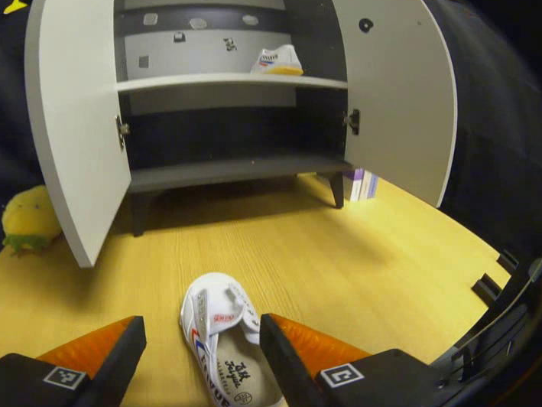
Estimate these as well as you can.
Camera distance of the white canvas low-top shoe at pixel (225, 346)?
23.0 centimetres
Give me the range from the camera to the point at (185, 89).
56.1 centimetres
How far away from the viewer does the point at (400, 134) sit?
37.1 centimetres
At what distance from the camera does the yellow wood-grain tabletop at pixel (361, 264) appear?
41.1 centimetres
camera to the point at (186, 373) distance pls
20.1 centimetres
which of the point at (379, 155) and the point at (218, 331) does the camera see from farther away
The point at (379, 155)
